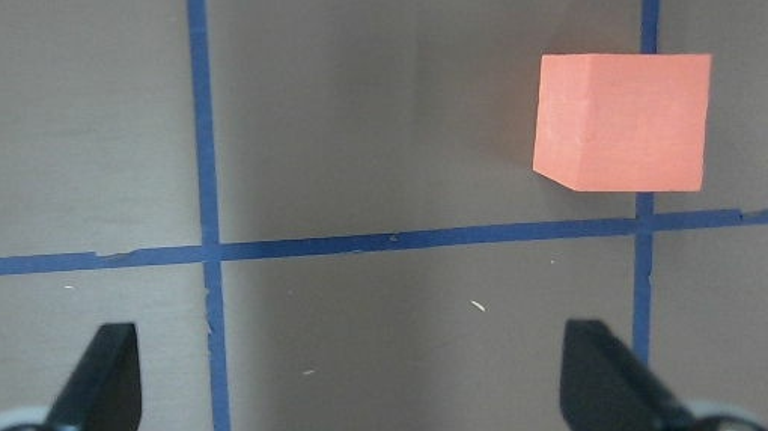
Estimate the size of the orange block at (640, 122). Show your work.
True size ≈ 7.7 cm
Opposite edges: (536, 122), (705, 122)
Size in the image = 705 − 536 = 169 px
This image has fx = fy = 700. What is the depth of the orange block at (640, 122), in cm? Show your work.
Distance from the camera = focal length × true size ÷ size in the image = 700 × 7.7 ÷ 169 = 31.9 cm
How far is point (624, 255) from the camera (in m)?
0.380
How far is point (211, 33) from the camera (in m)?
0.363
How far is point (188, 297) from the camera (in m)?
0.378
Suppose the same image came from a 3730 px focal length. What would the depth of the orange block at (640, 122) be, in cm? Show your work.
Distance from the camera = focal length × true size ÷ size in the image = 3730 × 7.7 ÷ 169 = 169.9 cm
